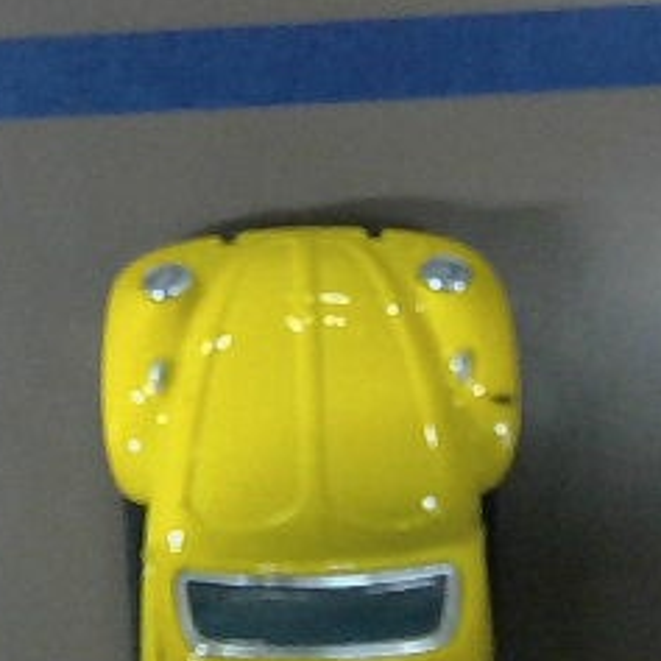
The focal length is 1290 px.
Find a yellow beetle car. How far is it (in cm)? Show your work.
Location: (310, 380)
Edges: (143, 592), (486, 592)
Size in the image = 486 - 143 = 343 px
Real size ≈ 3.7 cm
Distance from the camera = focal length · real size / size in the image = 1290 · 3.7 / 343 = 13.9 cm
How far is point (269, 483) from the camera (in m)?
0.14
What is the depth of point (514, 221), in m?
0.17
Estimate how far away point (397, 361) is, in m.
0.14
